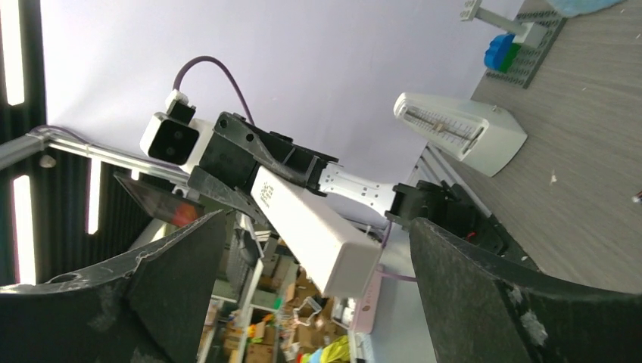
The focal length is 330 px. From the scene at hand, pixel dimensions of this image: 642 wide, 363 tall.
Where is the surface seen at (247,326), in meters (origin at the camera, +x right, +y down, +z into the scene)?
(-0.943, 1.808, 4.098)

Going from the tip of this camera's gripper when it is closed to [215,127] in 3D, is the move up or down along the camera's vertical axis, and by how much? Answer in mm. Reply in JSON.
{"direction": "up", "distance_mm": 68}

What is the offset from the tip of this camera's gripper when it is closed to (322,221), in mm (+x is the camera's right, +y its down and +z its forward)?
(3, 3, 18)

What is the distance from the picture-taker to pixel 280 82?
76.5 centimetres

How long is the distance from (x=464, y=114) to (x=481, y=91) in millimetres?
199

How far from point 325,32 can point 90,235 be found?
382.5 centimetres

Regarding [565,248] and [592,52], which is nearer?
[565,248]

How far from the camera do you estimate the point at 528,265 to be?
441mm

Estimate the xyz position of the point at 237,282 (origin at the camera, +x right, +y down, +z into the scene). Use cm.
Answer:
(-26.6, 31.0, 101.5)

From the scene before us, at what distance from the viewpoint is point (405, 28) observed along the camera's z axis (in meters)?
0.71

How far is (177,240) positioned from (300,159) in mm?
209

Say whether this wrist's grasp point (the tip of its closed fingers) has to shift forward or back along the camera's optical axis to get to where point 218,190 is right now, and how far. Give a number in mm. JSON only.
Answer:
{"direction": "forward", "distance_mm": 146}

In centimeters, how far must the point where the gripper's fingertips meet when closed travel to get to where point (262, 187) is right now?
11.4

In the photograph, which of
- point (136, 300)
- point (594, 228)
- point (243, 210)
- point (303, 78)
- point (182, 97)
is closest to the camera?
point (136, 300)

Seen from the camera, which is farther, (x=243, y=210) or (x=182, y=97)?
(x=182, y=97)

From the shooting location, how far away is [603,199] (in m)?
0.37

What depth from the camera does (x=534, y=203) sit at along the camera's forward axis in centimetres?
46.2

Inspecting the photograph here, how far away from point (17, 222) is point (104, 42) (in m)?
2.54

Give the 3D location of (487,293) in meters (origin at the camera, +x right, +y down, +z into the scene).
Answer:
(0.040, 0.027, 0.078)

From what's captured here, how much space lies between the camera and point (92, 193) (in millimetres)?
3214

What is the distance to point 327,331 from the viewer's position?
10.905ft

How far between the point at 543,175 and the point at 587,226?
0.336 ft

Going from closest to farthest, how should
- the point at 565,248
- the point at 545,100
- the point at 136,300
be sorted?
the point at 136,300 → the point at 565,248 → the point at 545,100

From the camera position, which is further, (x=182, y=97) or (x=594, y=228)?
(x=594, y=228)

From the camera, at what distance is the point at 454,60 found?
73.9cm

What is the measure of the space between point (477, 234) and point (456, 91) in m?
0.38

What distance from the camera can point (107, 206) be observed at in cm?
363.6
